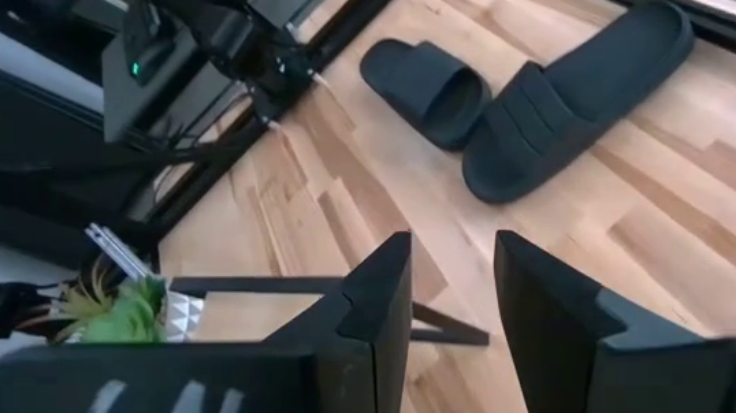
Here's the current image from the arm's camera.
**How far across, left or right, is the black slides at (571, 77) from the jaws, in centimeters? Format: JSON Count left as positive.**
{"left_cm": -13}

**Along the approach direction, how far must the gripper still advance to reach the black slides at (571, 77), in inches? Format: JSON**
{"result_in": 13}

